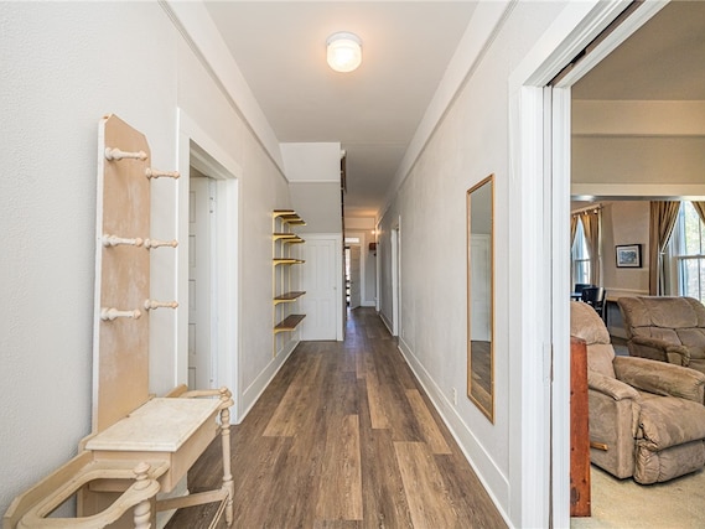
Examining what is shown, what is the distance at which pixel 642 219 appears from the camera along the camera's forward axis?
5912 millimetres

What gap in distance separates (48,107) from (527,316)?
1942 mm

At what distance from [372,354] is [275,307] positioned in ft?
5.60

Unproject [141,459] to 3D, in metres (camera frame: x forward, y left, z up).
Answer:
(1.11, 0.71, -0.65)

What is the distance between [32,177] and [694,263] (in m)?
7.34

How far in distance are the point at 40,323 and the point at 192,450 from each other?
661 mm

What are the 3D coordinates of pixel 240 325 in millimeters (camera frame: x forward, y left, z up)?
(2898, 975, -529)

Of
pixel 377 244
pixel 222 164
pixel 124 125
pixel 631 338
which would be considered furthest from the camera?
pixel 377 244

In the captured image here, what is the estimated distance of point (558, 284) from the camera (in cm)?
151

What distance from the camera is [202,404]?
141cm

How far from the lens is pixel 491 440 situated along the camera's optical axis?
1.96 meters

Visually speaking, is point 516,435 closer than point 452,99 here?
Yes

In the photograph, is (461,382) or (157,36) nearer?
(157,36)

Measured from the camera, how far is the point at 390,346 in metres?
5.77

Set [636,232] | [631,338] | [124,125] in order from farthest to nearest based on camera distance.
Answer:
[636,232] > [631,338] > [124,125]

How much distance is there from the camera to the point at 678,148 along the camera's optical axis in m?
3.34

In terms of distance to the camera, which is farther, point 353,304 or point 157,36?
point 353,304

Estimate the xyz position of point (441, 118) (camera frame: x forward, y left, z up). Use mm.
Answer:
(2929, -774, 1273)

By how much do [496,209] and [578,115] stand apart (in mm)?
2145

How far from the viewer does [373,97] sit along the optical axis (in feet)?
10.6

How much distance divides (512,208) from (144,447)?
5.96ft

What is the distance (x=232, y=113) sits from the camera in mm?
2681

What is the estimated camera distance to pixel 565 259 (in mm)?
1517
